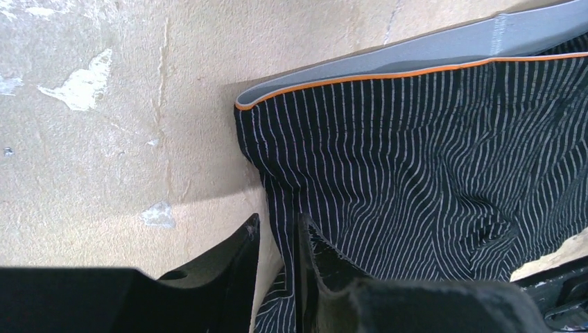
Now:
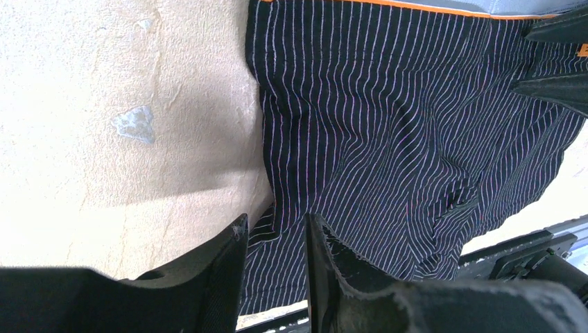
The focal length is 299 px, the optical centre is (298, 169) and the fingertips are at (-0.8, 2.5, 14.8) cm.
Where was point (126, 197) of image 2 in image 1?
[160, 269]
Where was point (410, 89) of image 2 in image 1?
[408, 147]
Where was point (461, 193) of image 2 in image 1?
[492, 228]
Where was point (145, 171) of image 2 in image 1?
[172, 248]
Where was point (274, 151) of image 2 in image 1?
[279, 221]
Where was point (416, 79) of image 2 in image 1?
[413, 136]
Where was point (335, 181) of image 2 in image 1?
[348, 233]
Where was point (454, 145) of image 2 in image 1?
[477, 181]
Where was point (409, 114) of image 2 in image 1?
[414, 167]
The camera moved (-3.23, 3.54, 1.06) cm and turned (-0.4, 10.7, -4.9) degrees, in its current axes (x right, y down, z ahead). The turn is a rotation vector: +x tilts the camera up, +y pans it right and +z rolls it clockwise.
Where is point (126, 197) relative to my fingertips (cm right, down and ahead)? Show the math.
Match in image 1: (160, 269)
Lens distortion: small
Without the rotation = (160, 269) rotated by (0.4, -10.7, 4.9) degrees = (76, 262)
Parallax in y = 262 − 197 = 65 px
Pixels from centre = 262 − 169 = 93 px
Depth = (focal length × move down − pixels from centre × move ahead) / parallax = (299 × 3.54 − 93 × 1.06) / 65 = (1058.46 − 98.58) / 65 = 959.88 / 65 = 14.8 cm
Right of the camera = (x − centre x) × depth / focal length = (126 − 298) × 14.8 / 299 = -8.5 cm
Down from the camera = (y − centre y) × depth / focal length = (197 − 169) × 14.8 / 299 = 1.4 cm
Offset = (right, down, depth) − fingertips = (-8.5, 1.4, 14.8) − (-0.8, 2.5, 14.8) = (-7.7, -1.1, 0.0) cm
Between the fingers? no
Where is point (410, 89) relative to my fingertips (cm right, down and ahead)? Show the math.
Match in image 1: (408, 147)
Lens distortion: small
Without the rotation = (408, 147) rotated by (0.4, -10.7, 4.9) degrees = (350, 153)
Parallax in y = 153 − 89 = 64 px
Pixels from centre = 153 − 169 = -16 px
Depth = (focal length × move down − pixels from centre × move ahead) / parallax = (299 × 3.54 − (-16) × 1.06) / 64 = (1058.46 − (-16.96)) / 64 = 1075.42 / 64 = 16.8 cm
Right of the camera = (x − centre x) × depth / focal length = (410 − 298) × 16.8 / 299 = 6.3 cm
Down from the camera = (y − centre y) × depth / focal length = (89 − 169) × 16.8 / 299 = -4.5 cm
Offset = (right, down, depth) − fingertips = (6.3, -4.5, 16.8) − (-0.8, 2.5, 14.8) = (7.1, -7.0, 2.0) cm
Between the fingers? no
